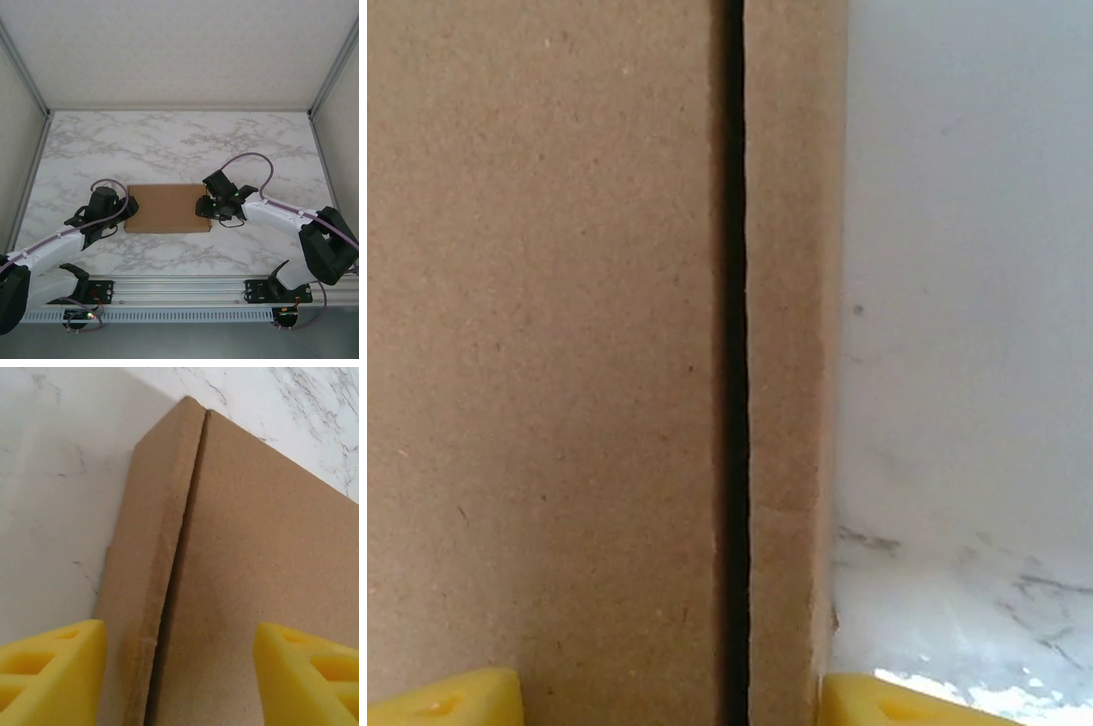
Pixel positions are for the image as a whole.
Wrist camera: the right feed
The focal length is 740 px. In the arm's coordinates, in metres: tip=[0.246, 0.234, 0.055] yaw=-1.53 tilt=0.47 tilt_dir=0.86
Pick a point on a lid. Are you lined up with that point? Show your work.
Lid: pixel (386, 304)
Spot straight below the gripper: (672, 705)
Error right in the image ≈ -0.038 m
Error up in the image ≈ 0.051 m
Image right, in the arm's axes = (cos(yaw), sin(yaw)) = (cos(-1.53), sin(-1.53)) = (0.041, -0.999)
Image up, in the arm's axes = (-sin(yaw), cos(yaw)) = (0.999, 0.041)
Move = error right · image right + error up · image up = -0.038 · (0.041, -0.999) + 0.051 · (0.999, 0.041) = (0.049, 0.040) m
Goal = tip + move = (0.246, 0.234) + (0.049, 0.040) = (0.295, 0.274) m
Distance to move = √(0.049² + 0.040²) = 0.063 m
Lined up (within 0.02 m)? 0.063 ≥ 0.02, so no
